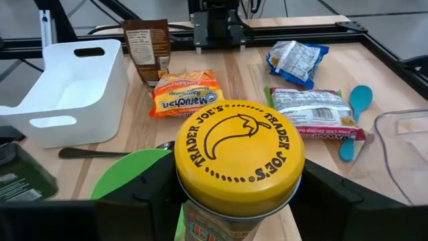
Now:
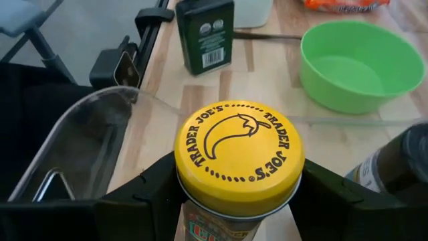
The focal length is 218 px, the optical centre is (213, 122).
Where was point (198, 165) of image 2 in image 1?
moved
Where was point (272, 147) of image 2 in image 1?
moved
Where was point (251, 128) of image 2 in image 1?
moved
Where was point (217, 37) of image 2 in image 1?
[18, 182]
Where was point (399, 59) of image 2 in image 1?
hidden
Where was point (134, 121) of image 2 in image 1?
out of view
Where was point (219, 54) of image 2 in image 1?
[31, 192]
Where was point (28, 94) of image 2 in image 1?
out of view
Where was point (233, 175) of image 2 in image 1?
moved
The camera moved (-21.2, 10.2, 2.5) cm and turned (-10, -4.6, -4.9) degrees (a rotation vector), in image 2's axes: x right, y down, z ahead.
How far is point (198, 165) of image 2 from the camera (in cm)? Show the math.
Same point in image 1: it moved, so can't triangulate
Estimated depth ≈ 7.3 cm
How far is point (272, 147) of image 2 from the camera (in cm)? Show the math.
Same point in image 1: it moved, so can't triangulate
Estimated depth ≈ 7.7 cm
